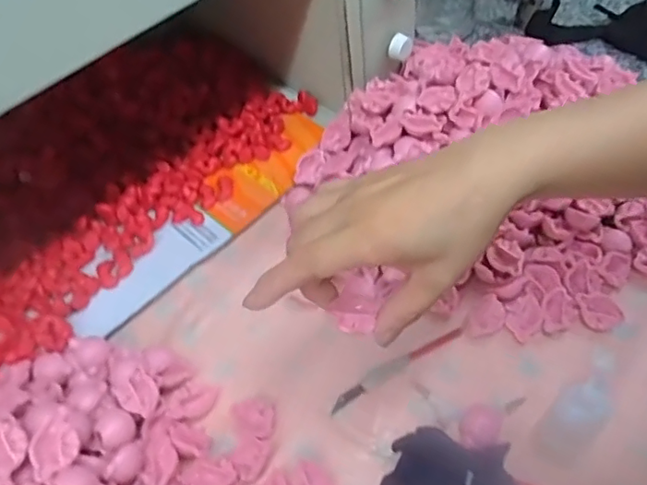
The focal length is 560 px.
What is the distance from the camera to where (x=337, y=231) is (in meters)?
0.280

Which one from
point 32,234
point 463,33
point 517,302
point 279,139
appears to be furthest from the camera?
point 463,33

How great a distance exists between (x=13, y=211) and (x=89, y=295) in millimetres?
126

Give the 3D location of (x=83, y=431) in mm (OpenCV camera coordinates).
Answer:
(-163, 128, 382)

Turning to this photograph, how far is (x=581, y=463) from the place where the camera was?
0.388 meters

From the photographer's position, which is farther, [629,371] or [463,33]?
[463,33]

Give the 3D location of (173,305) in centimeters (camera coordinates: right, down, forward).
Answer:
(-13.3, 5.6, 49.8)

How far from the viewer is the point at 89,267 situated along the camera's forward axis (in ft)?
1.681

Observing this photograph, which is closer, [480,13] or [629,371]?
[629,371]

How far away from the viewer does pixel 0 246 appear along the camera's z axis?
506 millimetres

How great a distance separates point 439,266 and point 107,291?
0.328 metres

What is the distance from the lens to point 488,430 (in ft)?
1.311

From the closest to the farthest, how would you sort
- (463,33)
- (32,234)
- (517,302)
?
(517,302), (32,234), (463,33)

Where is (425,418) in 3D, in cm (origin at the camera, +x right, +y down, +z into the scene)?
(7.4, 12.9, 41.3)

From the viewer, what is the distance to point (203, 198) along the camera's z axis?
0.549m

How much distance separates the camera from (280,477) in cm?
38.8

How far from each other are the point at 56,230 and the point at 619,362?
495 millimetres

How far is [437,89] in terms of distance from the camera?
51.5cm

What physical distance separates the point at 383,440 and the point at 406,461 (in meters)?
0.026

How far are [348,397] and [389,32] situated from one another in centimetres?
35.8

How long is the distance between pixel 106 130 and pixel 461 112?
0.363 metres

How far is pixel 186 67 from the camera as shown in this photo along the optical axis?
625 millimetres

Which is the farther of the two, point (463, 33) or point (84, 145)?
point (463, 33)
